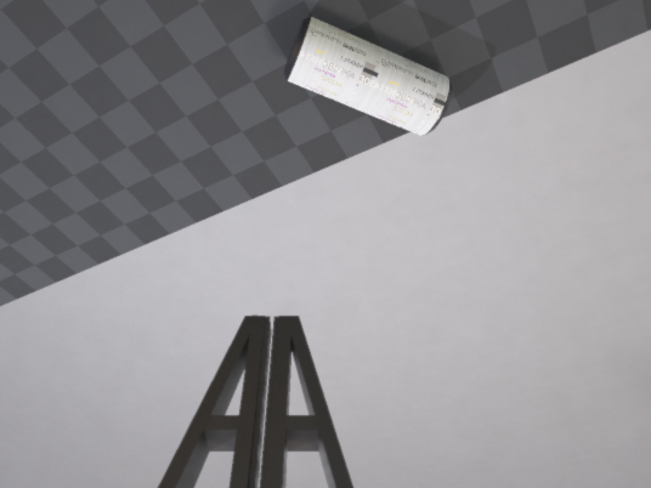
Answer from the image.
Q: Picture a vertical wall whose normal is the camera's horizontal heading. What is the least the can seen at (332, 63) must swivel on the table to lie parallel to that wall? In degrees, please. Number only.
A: 23
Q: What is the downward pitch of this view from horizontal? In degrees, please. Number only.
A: 47
